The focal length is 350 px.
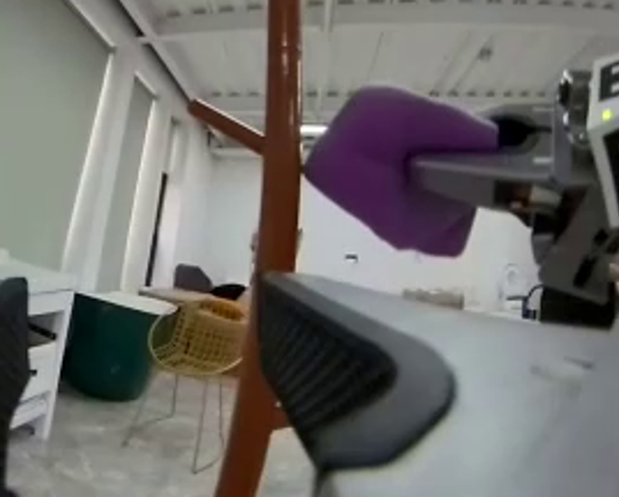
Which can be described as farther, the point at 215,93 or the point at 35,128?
the point at 215,93

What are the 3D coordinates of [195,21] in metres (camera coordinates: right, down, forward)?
(-0.766, -1.719, 2.214)

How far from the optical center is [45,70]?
1377 millimetres

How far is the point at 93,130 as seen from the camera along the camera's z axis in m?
2.054

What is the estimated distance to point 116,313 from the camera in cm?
174.9

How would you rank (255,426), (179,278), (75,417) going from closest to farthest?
(255,426), (75,417), (179,278)

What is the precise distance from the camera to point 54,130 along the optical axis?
1601 millimetres

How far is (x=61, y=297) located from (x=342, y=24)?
2463 mm

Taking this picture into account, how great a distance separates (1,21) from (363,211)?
6.149 feet

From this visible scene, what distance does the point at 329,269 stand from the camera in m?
4.990

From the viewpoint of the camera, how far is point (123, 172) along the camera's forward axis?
2619 millimetres

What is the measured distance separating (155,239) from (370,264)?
278.2 cm

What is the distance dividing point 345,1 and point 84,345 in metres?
2.869

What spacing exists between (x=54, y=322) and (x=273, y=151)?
1.508 metres

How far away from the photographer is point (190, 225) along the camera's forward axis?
4.284 meters

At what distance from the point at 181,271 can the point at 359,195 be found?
3.429 metres

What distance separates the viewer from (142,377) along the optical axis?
2.021 meters

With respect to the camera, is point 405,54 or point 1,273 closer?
point 1,273

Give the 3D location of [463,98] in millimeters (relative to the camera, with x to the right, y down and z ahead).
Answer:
(1852, -1530, 3983)

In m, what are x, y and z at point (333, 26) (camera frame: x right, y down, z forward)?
(0.289, -1.520, 2.279)

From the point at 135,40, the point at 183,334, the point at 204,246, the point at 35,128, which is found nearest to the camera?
the point at 35,128

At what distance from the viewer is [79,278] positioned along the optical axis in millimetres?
2085

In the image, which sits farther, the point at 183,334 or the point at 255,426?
the point at 183,334
